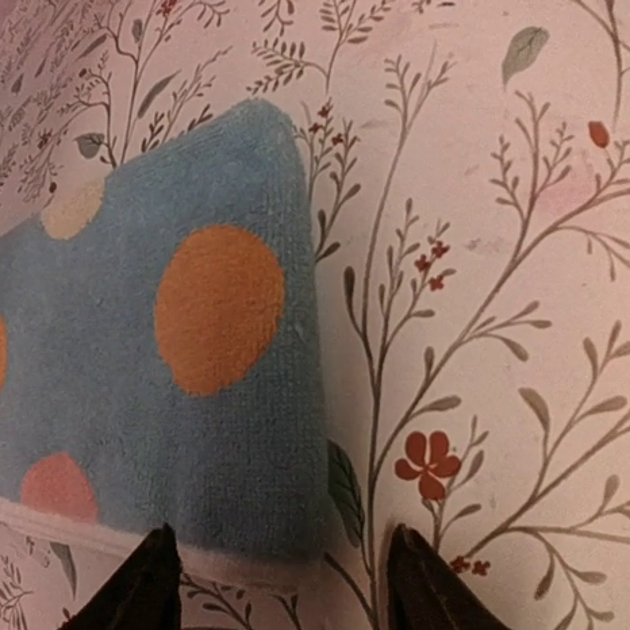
fingertip advance needed to reach the white hem at x=57, y=521: 34 millimetres
the white hem at x=57, y=521 horizontal side vs hand: left
